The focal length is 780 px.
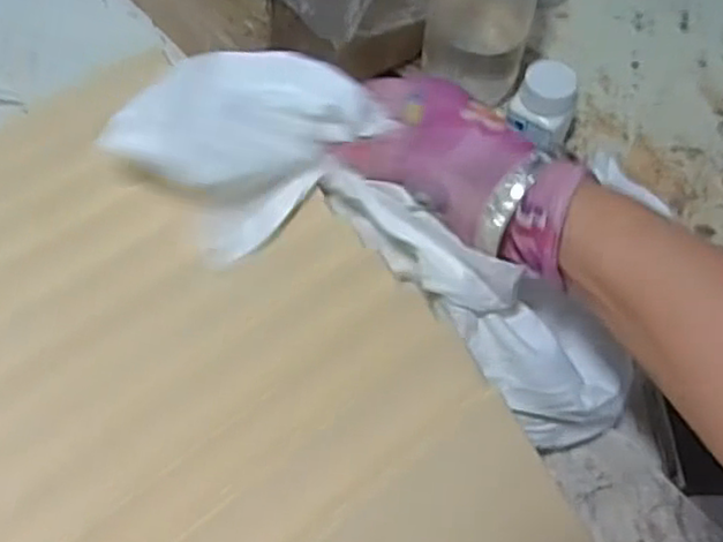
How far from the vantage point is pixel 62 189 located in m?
0.39

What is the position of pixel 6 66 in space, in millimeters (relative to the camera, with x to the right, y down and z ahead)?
(-278, -160, 596)

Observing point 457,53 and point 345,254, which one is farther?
point 457,53

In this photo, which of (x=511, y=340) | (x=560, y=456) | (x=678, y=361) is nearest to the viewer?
(x=678, y=361)

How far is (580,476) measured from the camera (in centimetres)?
45.0

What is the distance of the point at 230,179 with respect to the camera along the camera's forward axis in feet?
1.20

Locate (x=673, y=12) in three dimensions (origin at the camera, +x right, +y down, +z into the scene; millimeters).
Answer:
(267, -221, 681)

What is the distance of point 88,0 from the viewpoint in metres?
0.64

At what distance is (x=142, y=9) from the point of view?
2.080 ft

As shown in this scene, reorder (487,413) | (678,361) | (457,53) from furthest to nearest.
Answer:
(457,53) > (487,413) > (678,361)

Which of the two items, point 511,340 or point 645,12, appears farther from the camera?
point 645,12

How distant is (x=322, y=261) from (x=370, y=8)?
20.3 cm

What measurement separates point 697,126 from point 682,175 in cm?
5.8

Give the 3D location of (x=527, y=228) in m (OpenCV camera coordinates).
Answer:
(0.072, -0.018, 0.341)

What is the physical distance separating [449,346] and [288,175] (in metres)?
0.11

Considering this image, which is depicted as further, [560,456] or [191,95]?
[560,456]

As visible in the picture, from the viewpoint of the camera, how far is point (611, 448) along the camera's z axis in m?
0.46

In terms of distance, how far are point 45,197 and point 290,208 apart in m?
0.13

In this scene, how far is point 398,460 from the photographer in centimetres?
34.2

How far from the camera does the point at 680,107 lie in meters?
0.63

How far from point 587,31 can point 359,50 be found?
0.677 feet

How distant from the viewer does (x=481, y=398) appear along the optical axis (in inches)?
13.77
